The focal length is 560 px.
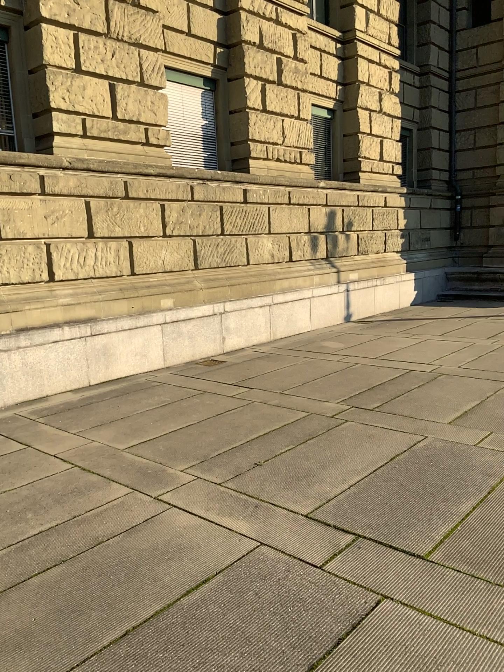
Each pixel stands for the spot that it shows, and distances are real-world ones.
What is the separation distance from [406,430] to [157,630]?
9.47 ft

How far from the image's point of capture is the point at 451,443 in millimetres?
4312

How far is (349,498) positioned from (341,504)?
88mm

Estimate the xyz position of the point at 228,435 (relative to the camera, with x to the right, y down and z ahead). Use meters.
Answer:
(-0.19, 0.92, 4.80)

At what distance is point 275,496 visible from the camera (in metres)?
3.60

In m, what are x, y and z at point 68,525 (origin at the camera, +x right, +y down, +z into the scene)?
(-1.09, 1.18, 3.34)

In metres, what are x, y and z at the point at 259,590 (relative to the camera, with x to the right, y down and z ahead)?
(0.04, 1.23, 2.61)

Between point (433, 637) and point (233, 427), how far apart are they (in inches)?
117

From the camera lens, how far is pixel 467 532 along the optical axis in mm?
2875

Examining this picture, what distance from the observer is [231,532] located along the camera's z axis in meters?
3.16

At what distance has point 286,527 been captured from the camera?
10.5 ft

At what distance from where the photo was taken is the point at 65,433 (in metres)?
4.94

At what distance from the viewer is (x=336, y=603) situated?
97.8 inches

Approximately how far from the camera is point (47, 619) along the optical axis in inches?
98.0

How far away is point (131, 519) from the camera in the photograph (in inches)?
133

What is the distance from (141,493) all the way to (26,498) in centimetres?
76
